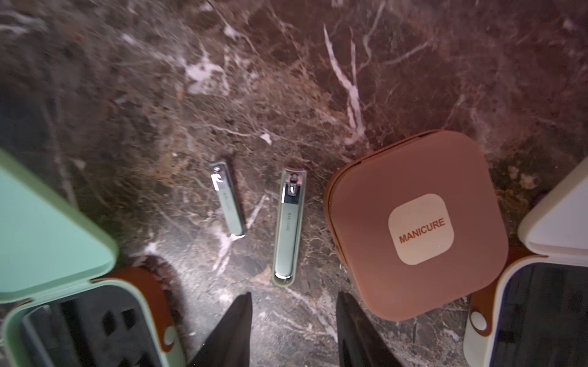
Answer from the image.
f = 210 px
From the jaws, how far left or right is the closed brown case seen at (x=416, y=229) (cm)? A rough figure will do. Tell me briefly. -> Roughly 8 centimeters to the right.
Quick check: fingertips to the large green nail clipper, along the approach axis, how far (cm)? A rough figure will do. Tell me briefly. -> Approx. 6 centimeters.
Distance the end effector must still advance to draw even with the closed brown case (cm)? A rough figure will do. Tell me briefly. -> 5 centimeters or so.
